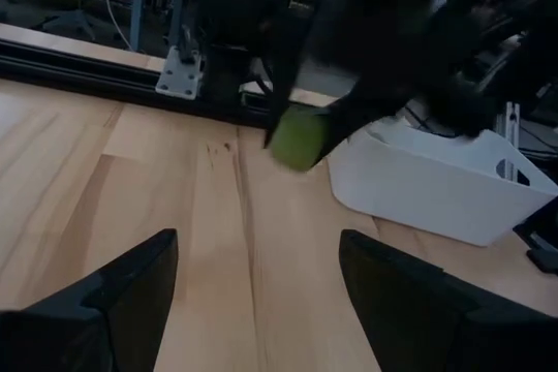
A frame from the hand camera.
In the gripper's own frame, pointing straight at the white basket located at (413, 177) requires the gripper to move down.
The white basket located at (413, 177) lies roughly 10.0 inches from the fingertips.
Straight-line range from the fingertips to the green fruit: 5.9 inches.
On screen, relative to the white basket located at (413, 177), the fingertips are lower.
